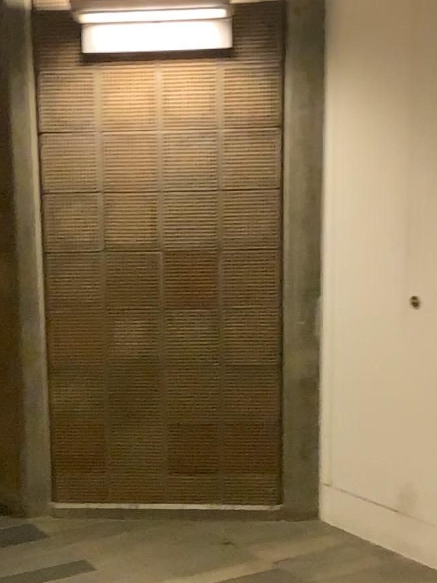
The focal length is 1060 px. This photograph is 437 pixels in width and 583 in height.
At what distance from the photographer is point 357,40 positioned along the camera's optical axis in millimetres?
4268

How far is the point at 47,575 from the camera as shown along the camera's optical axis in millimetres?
3967

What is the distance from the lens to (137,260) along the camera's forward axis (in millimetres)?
4573

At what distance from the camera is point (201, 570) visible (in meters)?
4.03

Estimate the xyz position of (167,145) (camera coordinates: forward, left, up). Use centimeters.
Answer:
(451, 22, 61)

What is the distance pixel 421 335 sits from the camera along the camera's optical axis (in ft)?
13.2

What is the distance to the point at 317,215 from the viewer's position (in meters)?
4.50

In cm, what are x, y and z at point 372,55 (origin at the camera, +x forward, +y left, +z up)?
(419, -58, 90)

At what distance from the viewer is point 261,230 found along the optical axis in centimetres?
456

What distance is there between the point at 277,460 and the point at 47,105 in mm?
1828

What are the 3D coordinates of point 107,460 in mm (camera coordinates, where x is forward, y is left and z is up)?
(4689, 497, -756)

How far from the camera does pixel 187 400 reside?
183 inches

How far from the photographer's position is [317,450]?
4.59 m
